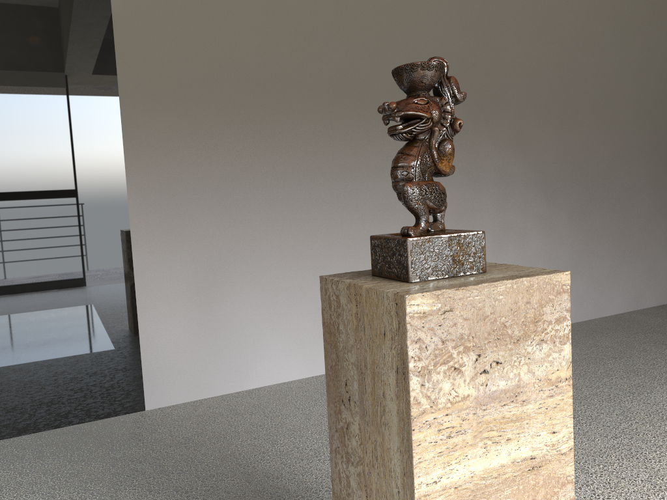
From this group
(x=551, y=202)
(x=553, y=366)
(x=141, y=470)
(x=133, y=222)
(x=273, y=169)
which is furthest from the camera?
(x=551, y=202)

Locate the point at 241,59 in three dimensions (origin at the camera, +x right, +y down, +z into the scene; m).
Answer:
(-0.40, -0.80, 2.51)

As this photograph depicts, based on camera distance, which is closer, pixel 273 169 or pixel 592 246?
pixel 273 169

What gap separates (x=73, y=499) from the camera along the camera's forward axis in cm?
169

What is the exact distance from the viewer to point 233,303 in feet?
8.35

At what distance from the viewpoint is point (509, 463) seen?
919mm

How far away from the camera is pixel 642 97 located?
367 cm

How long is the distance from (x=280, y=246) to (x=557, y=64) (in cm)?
199

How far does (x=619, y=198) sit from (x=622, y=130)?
1.38 ft

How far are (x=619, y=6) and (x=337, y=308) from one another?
11.3 feet

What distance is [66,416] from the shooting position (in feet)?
7.44

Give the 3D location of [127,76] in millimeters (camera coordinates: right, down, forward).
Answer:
(-820, -670, 2305)

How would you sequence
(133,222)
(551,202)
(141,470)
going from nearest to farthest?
(141,470) → (133,222) → (551,202)

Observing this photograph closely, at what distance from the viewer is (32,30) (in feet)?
7.06

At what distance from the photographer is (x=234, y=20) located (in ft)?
8.16

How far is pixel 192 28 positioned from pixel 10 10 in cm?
66

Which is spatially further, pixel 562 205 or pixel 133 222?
pixel 562 205

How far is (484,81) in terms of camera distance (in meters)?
3.10

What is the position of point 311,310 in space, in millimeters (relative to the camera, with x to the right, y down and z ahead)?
(-103, 310, 2714)

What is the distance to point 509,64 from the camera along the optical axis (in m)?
3.18

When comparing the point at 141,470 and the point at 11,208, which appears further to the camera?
the point at 11,208

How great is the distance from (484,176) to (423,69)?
2292 mm

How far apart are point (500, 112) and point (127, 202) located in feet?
6.60
